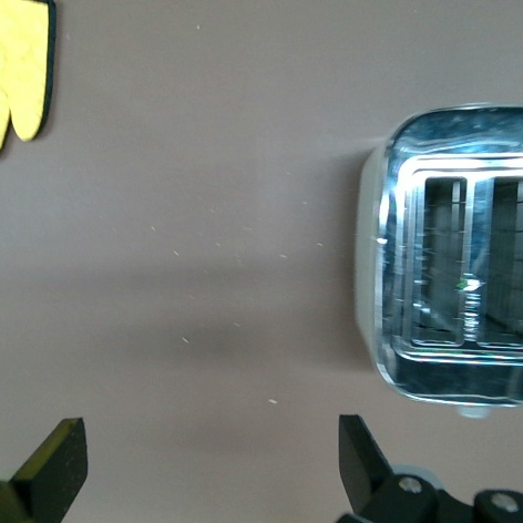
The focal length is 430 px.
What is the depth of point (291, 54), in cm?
51.7
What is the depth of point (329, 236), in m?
0.535
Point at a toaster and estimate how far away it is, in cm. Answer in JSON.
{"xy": [471, 300], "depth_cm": 35.1}
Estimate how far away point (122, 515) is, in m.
0.630
